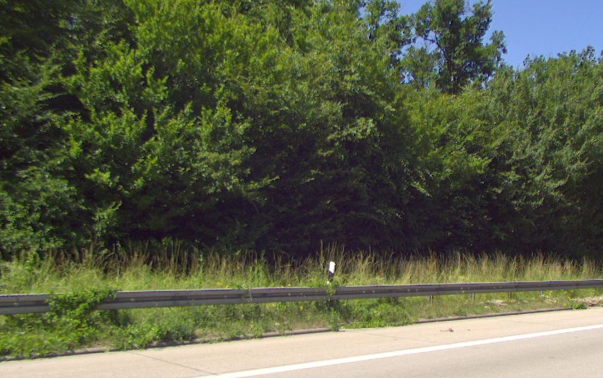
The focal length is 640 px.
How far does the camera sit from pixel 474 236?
81.9 feet

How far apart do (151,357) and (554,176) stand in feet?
73.4

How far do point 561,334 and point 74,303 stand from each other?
9.32 metres

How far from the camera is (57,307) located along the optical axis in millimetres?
10591

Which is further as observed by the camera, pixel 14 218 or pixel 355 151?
pixel 355 151

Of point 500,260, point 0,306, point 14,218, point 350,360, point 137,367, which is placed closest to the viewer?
point 137,367

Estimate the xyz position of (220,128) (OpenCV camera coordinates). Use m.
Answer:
(-2.25, -1.60, 18.17)

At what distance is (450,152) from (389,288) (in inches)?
369

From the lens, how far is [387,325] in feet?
46.7

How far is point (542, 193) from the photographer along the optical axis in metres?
26.7

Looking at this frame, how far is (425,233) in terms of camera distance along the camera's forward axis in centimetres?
2314

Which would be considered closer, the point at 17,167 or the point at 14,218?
the point at 14,218

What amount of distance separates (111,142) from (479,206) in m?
14.5

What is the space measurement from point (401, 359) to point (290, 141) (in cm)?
1184

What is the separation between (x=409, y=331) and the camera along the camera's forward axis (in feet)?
42.3

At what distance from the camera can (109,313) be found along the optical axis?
11.2 m

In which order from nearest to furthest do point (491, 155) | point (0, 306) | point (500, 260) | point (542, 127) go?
point (0, 306)
point (500, 260)
point (491, 155)
point (542, 127)

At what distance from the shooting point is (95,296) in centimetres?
1093

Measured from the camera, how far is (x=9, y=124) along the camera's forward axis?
52.3 feet

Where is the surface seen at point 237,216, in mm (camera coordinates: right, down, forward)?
(-1814, 768, 18244)

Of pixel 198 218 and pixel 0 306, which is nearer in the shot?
pixel 0 306

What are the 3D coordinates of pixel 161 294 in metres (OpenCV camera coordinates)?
(-2.62, 1.90, 11.94)

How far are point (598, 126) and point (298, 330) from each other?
67.8 feet
